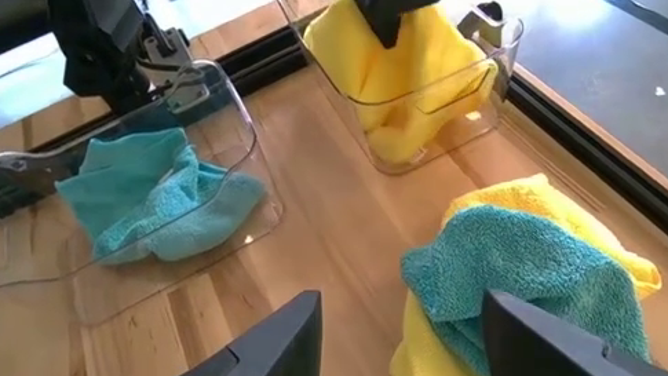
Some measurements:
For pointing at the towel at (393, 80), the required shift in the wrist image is up.
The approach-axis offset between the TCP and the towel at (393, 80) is 0.34m.
